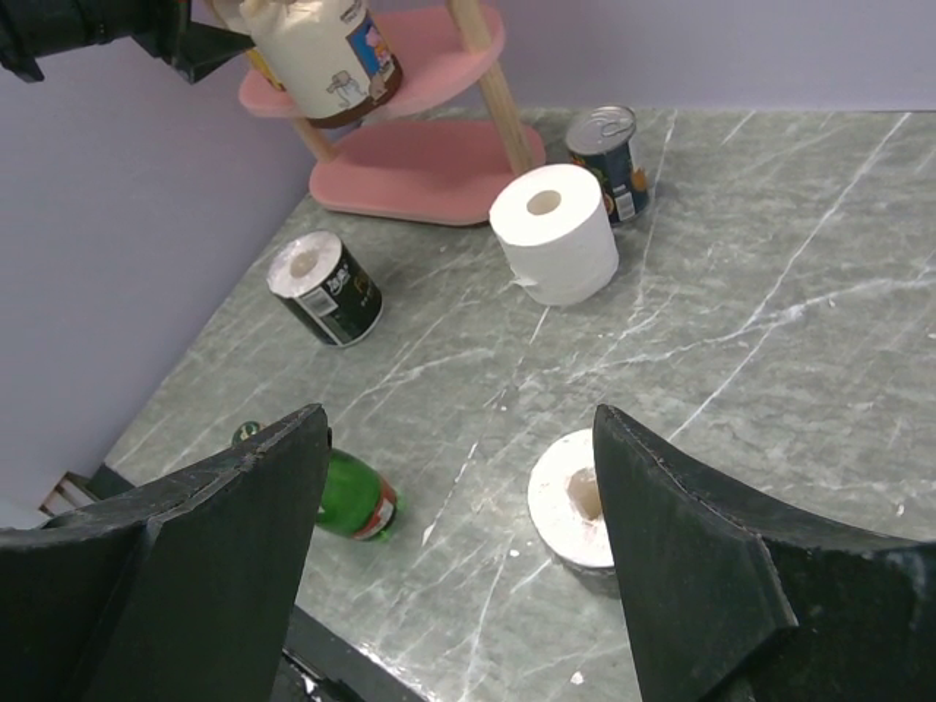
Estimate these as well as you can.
[request] If this photo were flipped top to bottom, would the green bottle located at [359, 505] appear to the right or left of the plain white roll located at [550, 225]?
[reply] left
[request] Looking through the camera, which side of the plain white roll does the green bottle located at [359, 505] sit on, left or right?
[reply] left
